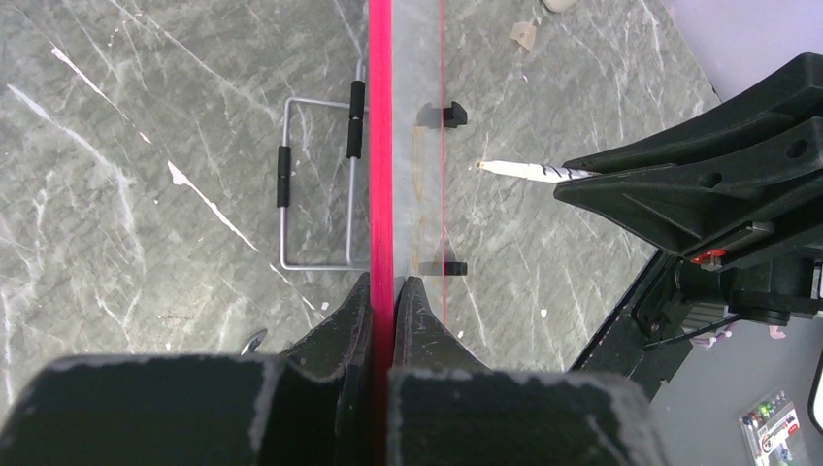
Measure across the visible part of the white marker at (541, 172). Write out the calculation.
True size ≈ 6.0 cm
Edges: (478, 164), (578, 178)
Apparent size = sqrt((578 - 478)^2 + (178 - 164)^2) = 101 px
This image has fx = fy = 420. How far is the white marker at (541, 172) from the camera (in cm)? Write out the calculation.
Depth = focal length * true size / apparent size = 420 * 6.0 / 101 = 25.0 cm
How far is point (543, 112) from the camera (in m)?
0.478
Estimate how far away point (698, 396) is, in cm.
55.4
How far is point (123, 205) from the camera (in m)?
0.323
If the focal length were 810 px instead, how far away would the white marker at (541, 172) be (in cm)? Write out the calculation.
Depth = focal length * true size / apparent size = 810 * 6.0 / 101 = 48.1 cm
